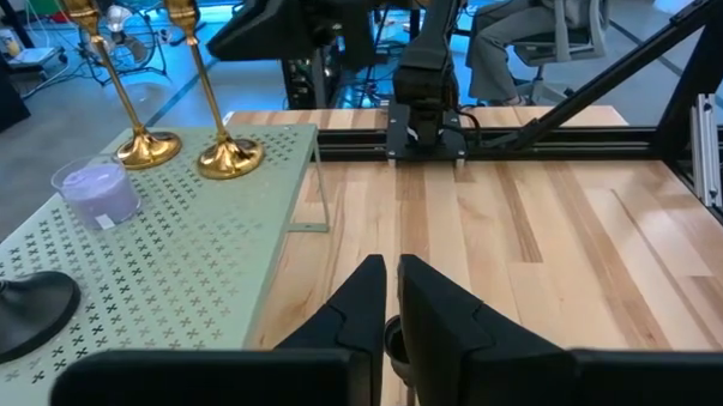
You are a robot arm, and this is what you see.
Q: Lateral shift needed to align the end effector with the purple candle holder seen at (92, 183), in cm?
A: Left 22.7 cm
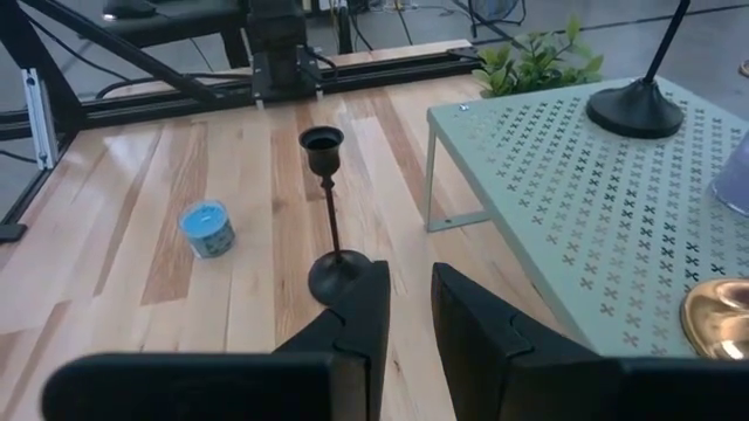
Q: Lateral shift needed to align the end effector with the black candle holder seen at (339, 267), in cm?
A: Left 4.6 cm
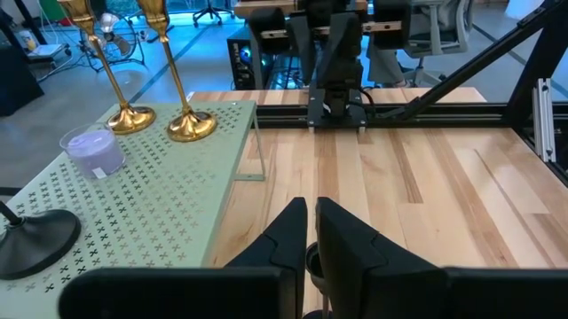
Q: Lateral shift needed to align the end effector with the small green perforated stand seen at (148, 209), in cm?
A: Left 14.8 cm
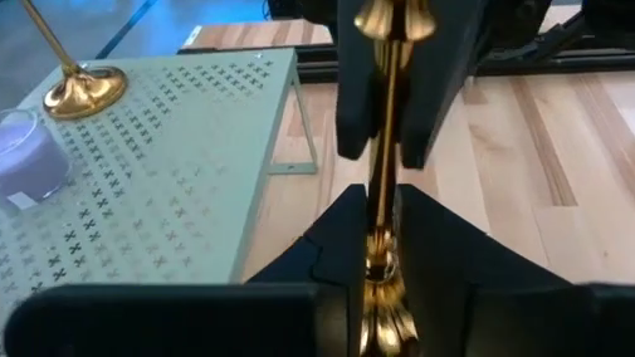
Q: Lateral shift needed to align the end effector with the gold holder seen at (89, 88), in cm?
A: Left 22.6 cm
